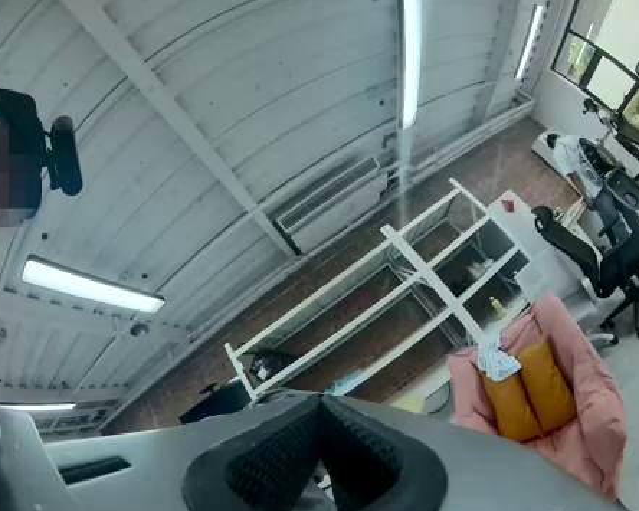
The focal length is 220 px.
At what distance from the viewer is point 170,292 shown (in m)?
2.276

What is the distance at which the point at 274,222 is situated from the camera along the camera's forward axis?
2312 millimetres

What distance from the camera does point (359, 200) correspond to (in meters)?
2.601

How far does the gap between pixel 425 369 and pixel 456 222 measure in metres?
1.909

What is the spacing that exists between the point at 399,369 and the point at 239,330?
6.878ft

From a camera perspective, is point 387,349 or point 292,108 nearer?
point 292,108

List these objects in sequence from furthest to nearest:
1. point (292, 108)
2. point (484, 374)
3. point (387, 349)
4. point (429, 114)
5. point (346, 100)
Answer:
point (429, 114)
point (387, 349)
point (346, 100)
point (292, 108)
point (484, 374)

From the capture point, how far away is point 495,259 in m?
2.135

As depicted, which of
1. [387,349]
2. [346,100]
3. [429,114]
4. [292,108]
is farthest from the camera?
[429,114]

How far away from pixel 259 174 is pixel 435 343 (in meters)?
2.512

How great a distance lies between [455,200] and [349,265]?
1763mm

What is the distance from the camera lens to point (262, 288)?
2.784m

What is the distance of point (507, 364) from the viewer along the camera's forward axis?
659 mm

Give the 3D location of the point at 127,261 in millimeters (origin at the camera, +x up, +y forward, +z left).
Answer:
(14, 1645, 1757)

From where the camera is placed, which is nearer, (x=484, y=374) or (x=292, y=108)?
(x=484, y=374)

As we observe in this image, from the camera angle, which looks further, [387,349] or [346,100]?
[387,349]

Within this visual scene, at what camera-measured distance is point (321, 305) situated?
7.869 ft

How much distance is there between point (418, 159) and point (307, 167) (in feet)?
5.782

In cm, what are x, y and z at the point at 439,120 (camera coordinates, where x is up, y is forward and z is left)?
(197.9, 269.7, -166.0)

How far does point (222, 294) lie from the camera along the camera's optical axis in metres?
2.894

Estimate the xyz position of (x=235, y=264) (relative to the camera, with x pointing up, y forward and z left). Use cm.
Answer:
(-8.9, 262.8, 104.6)

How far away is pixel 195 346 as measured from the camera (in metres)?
2.715

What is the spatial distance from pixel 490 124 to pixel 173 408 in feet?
21.715
